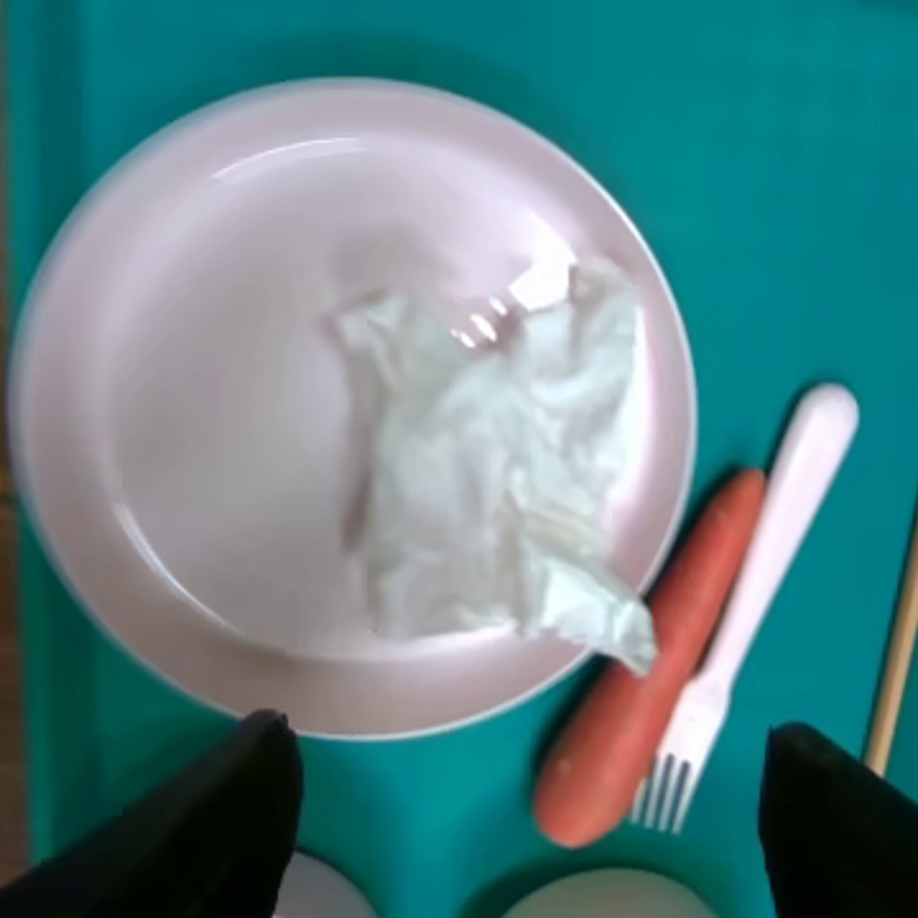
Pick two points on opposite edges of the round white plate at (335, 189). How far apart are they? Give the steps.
Actual span ≈ 18.5 cm
Edges: (351, 82), (351, 735)
Apparent span = 735 − 82 = 653 px
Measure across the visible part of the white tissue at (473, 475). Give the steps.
Actual span ≈ 7.5 cm
Edges: (370, 480), (622, 468)
Apparent span = √((622 − 370)² + (480 − 468)²) = 252 px
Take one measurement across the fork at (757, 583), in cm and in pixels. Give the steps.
Actual span ≈ 16.8 cm
Edges: (656, 829), (839, 385)
Apparent span = √((839 − 656)² + (829 − 385)²) = 480 px
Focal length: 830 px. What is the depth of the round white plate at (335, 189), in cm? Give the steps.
Distance = focal length × actual span ÷ apparent span = 830 × 18.5 ÷ 653 = 23.5 cm
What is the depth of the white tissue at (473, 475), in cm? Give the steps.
Distance = focal length × actual span ÷ apparent span = 830 × 7.5 ÷ 252 = 24.7 cm
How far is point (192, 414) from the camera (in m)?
0.24
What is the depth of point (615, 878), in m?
0.29
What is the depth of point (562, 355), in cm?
24.2
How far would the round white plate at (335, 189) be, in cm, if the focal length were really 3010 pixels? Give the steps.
Distance = focal length × actual span ÷ apparent span = 3010 × 18.5 ÷ 653 = 85.3 cm
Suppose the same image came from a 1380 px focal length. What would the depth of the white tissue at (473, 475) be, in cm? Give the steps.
Distance = focal length × actual span ÷ apparent span = 1380 × 7.5 ÷ 252 = 41.1 cm
